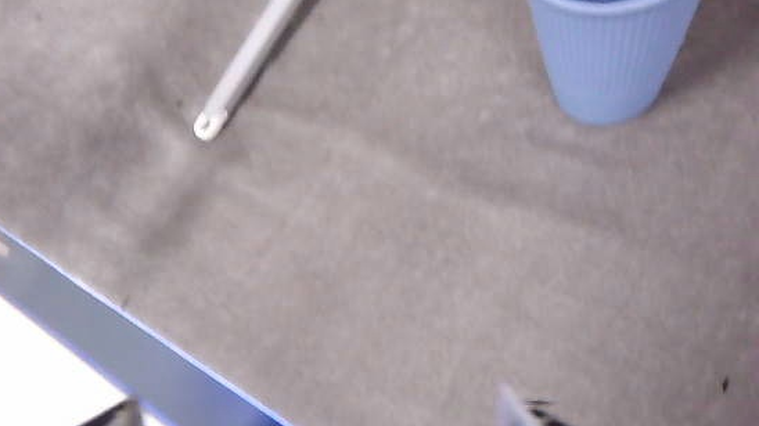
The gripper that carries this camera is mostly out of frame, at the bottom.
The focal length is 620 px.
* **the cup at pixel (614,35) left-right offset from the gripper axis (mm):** 116 right
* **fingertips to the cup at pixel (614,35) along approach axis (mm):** 158
